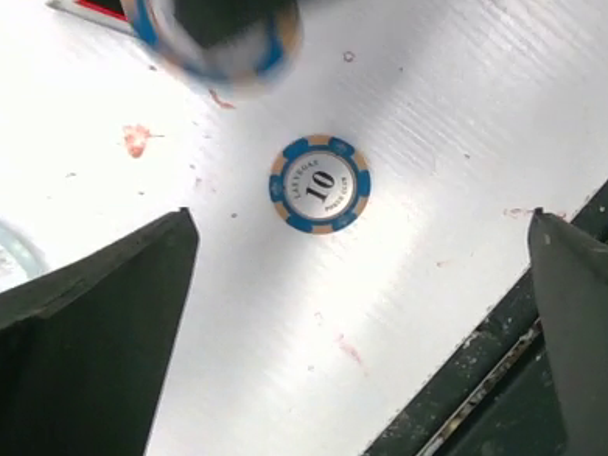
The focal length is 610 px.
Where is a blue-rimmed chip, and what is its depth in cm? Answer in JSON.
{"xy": [317, 182], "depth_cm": 23.9}
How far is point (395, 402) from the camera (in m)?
0.27
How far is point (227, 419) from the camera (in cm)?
25.5
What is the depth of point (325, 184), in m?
0.24
